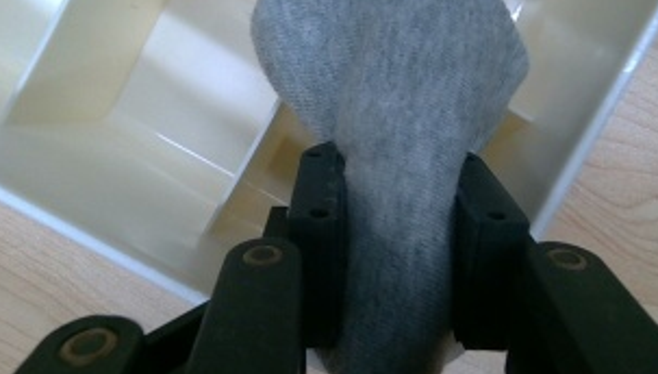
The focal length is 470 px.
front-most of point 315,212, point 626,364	point 626,364
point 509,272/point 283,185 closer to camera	point 509,272
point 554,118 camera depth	4 inches
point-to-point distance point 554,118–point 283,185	4 inches
